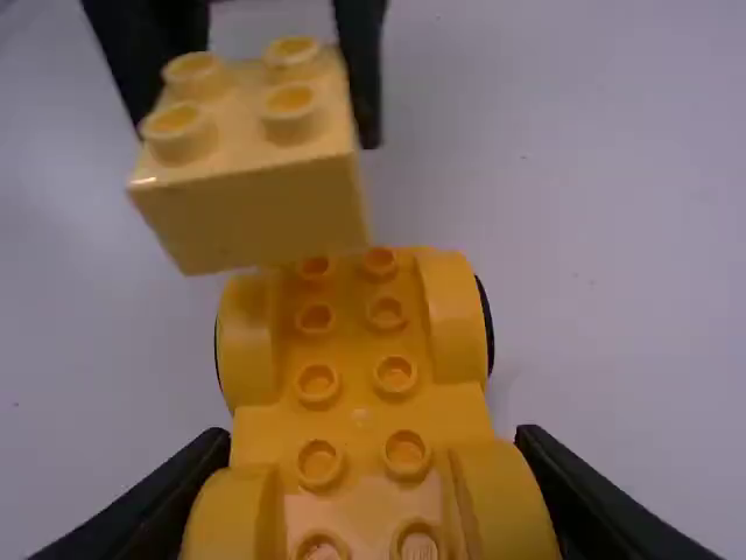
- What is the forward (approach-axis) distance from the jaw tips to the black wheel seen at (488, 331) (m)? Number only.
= 0.017
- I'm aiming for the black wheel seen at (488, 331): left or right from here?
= right
